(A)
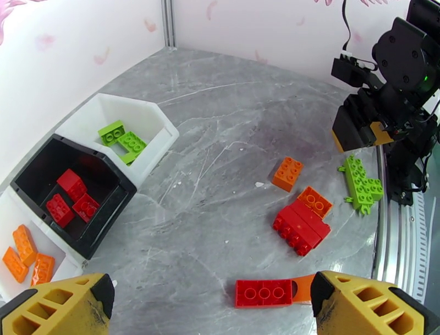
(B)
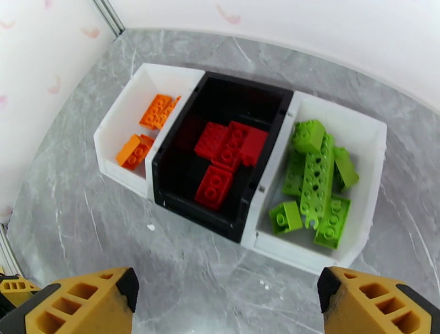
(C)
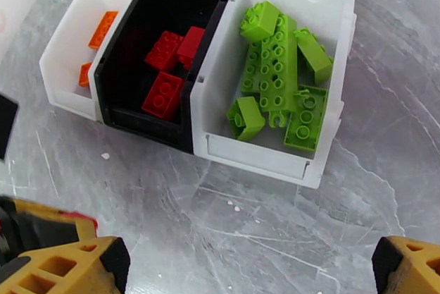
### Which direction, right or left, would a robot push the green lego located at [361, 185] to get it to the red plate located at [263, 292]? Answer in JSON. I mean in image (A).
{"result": "left"}

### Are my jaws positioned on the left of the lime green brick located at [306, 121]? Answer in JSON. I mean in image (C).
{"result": true}

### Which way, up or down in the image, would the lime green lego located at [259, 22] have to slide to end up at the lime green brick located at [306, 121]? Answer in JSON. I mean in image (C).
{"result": "down"}

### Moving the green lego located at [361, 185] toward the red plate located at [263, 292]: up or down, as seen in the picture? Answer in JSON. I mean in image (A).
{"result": "down"}

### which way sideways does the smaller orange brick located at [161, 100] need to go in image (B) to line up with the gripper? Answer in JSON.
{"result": "right"}

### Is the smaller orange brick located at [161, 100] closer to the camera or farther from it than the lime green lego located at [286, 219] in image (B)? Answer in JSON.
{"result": "farther"}

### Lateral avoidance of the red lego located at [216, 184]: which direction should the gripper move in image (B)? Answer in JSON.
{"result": "right"}

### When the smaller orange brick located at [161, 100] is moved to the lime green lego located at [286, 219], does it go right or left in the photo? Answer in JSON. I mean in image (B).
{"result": "right"}

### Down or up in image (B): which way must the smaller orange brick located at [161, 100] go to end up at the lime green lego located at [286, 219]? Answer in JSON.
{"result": "down"}

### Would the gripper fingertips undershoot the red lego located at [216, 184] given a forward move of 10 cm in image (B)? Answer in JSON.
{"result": true}

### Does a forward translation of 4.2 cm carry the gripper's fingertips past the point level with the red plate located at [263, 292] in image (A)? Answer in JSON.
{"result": false}

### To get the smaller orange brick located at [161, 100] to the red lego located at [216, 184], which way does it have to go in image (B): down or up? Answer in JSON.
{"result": "down"}

